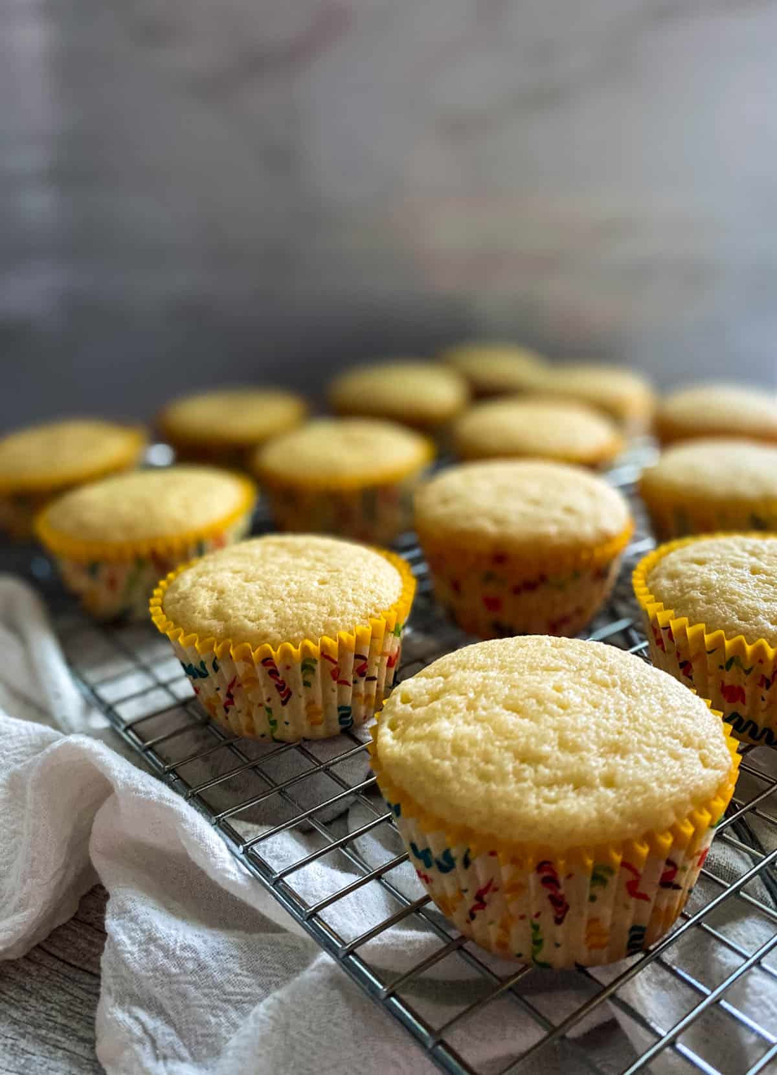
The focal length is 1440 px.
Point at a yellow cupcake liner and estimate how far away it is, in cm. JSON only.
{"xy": [557, 885], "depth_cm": 26.7}
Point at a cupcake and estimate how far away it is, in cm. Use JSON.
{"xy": [552, 795], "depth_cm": 27.0}
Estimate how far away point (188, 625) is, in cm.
33.7
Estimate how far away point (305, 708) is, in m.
0.34
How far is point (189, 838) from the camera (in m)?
0.30
